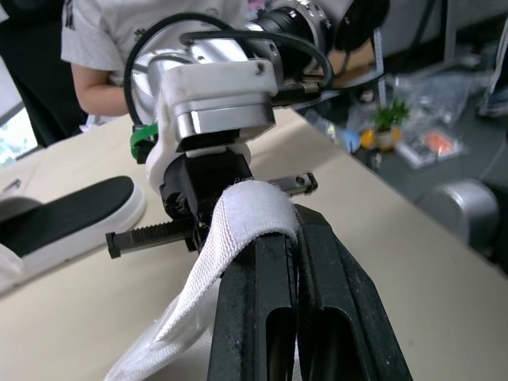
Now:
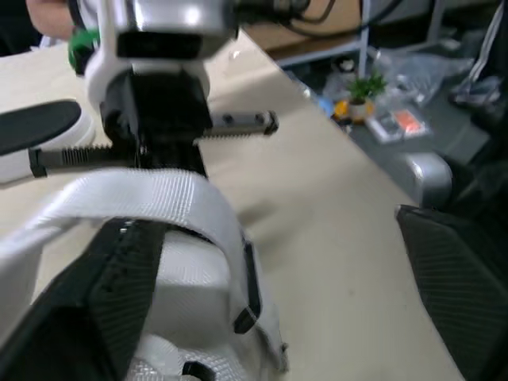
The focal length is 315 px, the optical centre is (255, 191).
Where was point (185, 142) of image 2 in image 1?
hidden
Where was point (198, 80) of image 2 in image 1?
[241, 156]
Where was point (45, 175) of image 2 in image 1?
[119, 255]
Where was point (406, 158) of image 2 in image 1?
[445, 188]
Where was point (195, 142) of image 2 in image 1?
hidden
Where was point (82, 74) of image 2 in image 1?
[143, 163]
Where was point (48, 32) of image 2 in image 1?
[92, 111]
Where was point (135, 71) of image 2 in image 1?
[188, 156]
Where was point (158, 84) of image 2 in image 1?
[211, 167]
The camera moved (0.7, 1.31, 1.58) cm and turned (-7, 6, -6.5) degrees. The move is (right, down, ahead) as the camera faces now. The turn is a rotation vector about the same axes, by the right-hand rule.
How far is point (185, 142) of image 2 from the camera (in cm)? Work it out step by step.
Match in image 1: hidden, so can't triangulate
Depth by eye ≈ 15.0 cm
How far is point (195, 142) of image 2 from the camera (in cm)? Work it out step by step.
Match in image 1: hidden, so can't triangulate
Depth by eye ≈ 16.4 cm
